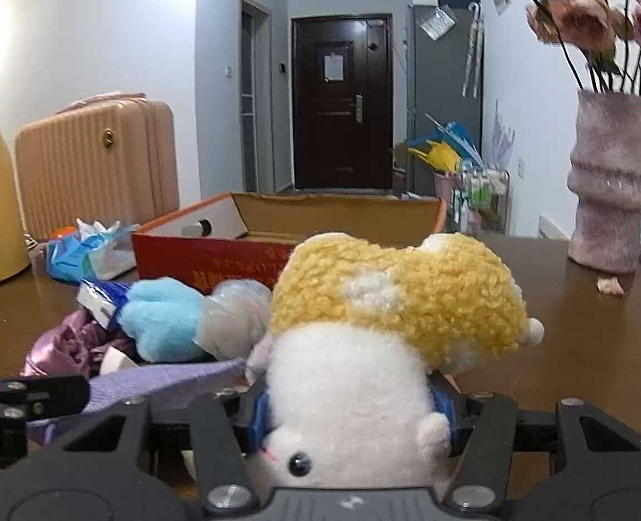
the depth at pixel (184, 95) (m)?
Depth: 2.696 m.
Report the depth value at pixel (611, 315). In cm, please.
The camera is 35.6 cm from pixel (611, 315).
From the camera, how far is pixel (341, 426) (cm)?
Approximately 9.4 cm.
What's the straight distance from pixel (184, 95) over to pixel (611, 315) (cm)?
That's roughly 294.0 cm.
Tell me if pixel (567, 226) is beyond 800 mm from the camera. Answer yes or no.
Yes
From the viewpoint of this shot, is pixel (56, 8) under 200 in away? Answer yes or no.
Yes
